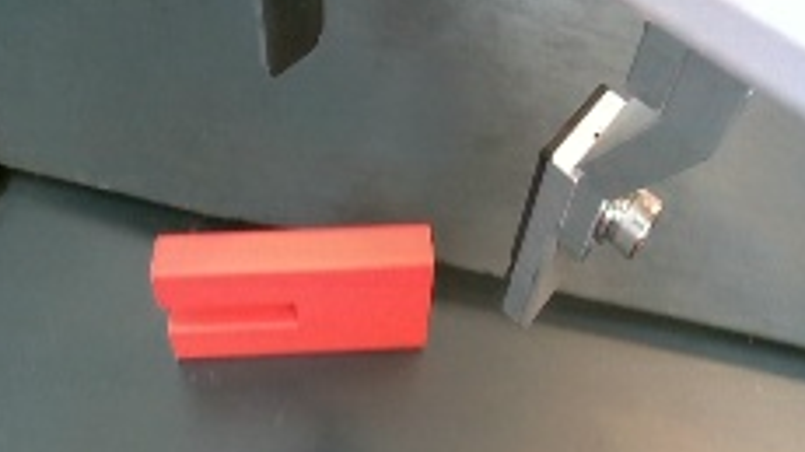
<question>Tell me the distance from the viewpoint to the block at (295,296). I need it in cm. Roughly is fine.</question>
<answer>20</answer>
